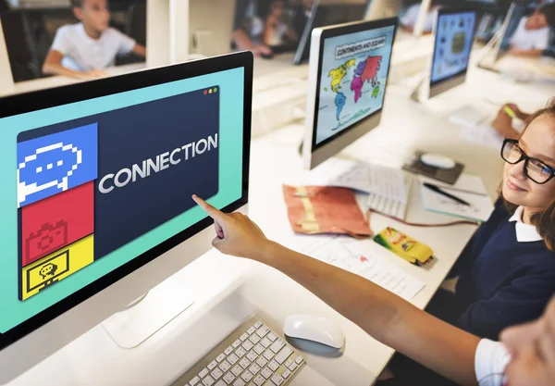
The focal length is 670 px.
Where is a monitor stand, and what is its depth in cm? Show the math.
Pixel: (148, 314)
Endpoints: (111, 337), (185, 291)
Size in the image = √((185 - 111)² + (337 - 291)²) = 87 px
Real size ≈ 18.1 cm
Depth = focal length × real size / size in the image = 670 × 18.1 / 87 = 139.4 cm
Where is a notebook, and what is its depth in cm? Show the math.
Pixel: (462, 192)
Endpoints: (420, 192), (492, 203)
Size in the image = √((492 - 420)² + (203 - 192)²) = 73 px
Real size ≈ 20.4 cm
Depth = focal length × real size / size in the image = 670 × 20.4 / 73 = 187.2 cm
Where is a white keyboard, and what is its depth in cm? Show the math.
Pixel: (390, 203)
Endpoints: (370, 209), (409, 195)
Size in the image = √((409 - 370)² + (209 - 195)²) = 41 px
Real size ≈ 11.1 cm
Depth = focal length × real size / size in the image = 670 × 11.1 / 41 = 181.4 cm
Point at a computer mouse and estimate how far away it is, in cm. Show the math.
Pixel: (314, 329)
Endpoints: (285, 321), (344, 339)
Size in the image = √((344 - 285)² + (339 - 321)²) = 62 px
Real size ≈ 12.6 cm
Depth = focal length × real size / size in the image = 670 × 12.6 / 62 = 136.2 cm
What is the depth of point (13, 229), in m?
1.096
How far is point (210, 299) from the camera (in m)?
1.435
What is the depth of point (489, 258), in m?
1.661
